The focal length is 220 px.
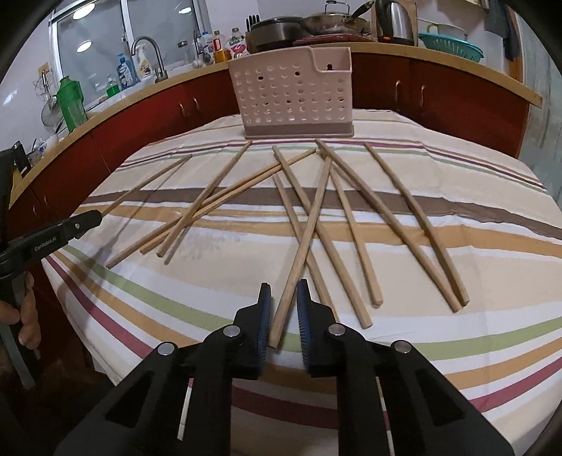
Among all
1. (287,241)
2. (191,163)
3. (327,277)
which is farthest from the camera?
(191,163)

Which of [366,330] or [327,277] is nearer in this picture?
[366,330]

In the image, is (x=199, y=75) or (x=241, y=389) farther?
(x=199, y=75)

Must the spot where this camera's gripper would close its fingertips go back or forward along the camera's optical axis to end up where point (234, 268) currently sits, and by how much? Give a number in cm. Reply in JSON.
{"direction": "forward", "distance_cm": 2.8}

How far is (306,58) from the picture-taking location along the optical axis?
21.3 cm

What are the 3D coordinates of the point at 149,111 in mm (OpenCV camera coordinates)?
(-504, -473, 598)

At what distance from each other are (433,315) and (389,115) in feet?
1.524

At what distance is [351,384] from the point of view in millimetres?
51

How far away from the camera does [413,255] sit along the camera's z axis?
13.9cm

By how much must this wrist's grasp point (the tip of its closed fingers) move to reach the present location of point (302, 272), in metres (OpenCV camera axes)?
(0.013, -0.012, 0.017)

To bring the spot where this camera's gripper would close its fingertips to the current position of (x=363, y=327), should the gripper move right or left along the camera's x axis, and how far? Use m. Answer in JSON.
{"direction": "right", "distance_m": 0.046}

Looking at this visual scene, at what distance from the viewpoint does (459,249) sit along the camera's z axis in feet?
0.427

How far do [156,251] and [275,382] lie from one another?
0.161m

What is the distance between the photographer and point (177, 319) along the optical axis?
0.435 feet

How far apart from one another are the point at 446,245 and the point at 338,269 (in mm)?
96

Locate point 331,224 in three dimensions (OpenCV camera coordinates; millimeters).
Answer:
(40, -10, 173)

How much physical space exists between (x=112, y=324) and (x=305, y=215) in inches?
7.86

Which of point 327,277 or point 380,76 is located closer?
point 327,277

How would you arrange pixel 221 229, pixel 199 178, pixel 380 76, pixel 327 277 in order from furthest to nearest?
pixel 380 76 > pixel 199 178 > pixel 221 229 > pixel 327 277

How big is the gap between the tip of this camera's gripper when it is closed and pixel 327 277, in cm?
3.2

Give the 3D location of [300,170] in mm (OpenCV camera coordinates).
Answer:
(20, -76, 239)

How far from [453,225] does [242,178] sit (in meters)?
0.230

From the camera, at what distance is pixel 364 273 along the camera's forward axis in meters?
0.137

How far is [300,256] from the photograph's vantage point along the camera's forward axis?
0.149m

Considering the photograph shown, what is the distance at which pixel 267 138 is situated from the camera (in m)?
0.326

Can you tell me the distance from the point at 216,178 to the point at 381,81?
0.610 m

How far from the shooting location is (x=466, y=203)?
0.161m
